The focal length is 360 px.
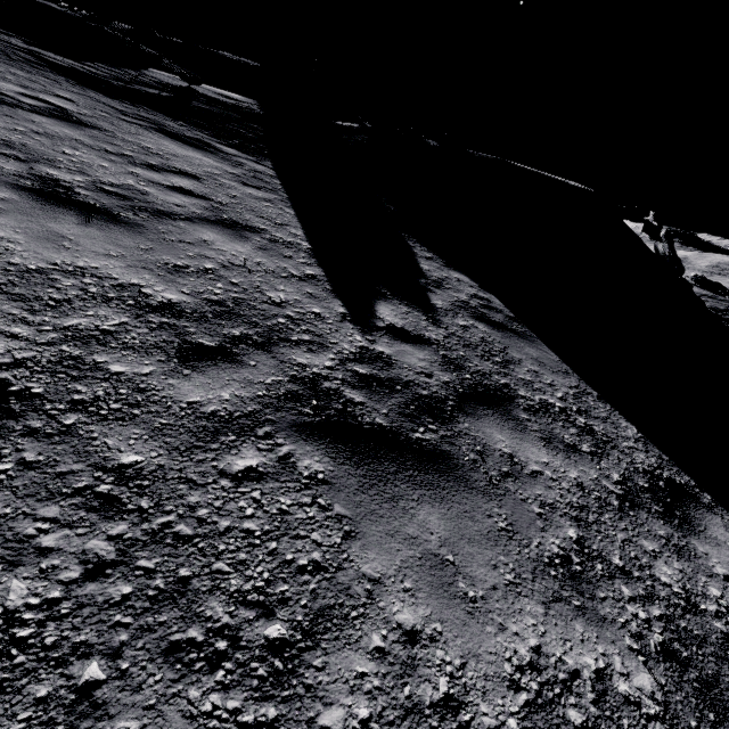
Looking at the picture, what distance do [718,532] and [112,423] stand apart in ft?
17.0

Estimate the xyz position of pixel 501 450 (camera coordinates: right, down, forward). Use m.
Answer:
(1.21, 0.76, 3.22)

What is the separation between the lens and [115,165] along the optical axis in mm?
5406

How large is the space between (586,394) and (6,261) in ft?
20.8

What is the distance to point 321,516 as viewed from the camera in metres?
2.03

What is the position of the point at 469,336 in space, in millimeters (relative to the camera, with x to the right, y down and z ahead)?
(1479, -392, 5117)

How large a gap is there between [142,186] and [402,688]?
20.4 feet

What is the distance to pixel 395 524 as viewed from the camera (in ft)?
7.13

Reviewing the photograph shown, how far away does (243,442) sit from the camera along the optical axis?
7.32 feet

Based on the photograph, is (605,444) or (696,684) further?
(605,444)

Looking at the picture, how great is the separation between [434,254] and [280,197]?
3.57 m

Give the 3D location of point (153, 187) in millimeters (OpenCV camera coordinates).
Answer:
(-3043, -2551, 5250)

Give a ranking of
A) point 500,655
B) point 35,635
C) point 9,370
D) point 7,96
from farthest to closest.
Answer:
1. point 7,96
2. point 9,370
3. point 500,655
4. point 35,635

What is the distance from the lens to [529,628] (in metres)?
1.97

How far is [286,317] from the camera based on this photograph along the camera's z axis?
12.0 ft

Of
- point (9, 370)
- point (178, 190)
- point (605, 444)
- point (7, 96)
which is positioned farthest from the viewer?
point (7, 96)

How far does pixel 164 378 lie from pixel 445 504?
2.05 meters

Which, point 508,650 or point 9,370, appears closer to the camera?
point 508,650

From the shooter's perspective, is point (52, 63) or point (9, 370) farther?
point (52, 63)

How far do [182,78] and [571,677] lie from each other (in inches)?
823

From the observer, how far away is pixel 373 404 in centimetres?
303

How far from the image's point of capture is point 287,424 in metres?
2.49

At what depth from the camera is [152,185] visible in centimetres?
531
